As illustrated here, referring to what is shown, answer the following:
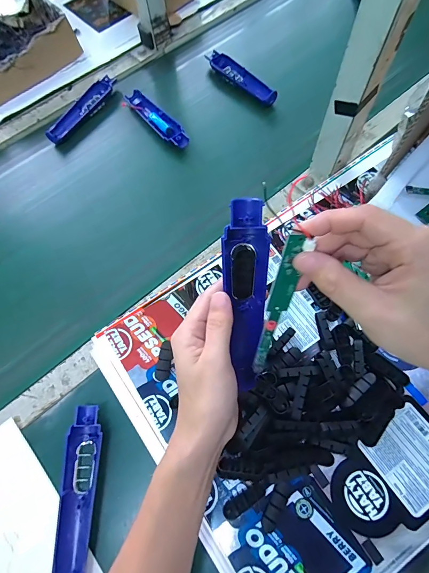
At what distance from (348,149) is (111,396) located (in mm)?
461

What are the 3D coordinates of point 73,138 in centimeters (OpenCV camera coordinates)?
(-25.9, -27.2, 59.4)

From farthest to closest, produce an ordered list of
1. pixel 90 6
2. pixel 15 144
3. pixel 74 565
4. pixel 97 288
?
pixel 90 6, pixel 15 144, pixel 97 288, pixel 74 565

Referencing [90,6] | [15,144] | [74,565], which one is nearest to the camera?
[74,565]

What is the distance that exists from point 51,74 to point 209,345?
650mm

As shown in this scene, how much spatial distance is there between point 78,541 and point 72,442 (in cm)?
9.6

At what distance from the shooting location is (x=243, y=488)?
1.129 ft

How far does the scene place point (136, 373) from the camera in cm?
39.3

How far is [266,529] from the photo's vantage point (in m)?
0.32

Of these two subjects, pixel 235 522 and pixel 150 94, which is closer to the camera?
pixel 235 522

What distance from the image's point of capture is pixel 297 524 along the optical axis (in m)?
0.33

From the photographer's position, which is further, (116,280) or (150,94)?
(150,94)

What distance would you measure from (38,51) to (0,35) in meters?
0.07

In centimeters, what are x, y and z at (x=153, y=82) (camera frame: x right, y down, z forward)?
(-12.1, -40.2, 63.7)

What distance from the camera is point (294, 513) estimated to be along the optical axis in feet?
1.09

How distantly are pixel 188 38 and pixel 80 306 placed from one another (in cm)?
58.6

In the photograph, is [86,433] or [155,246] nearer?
[86,433]

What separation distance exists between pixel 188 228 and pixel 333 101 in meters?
0.29

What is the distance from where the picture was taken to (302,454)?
0.34m

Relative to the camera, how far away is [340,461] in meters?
0.35

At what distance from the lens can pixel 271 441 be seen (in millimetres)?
339

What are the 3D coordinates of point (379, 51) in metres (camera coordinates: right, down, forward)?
(0.168, -0.240, 0.330)

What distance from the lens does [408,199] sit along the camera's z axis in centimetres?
40.2
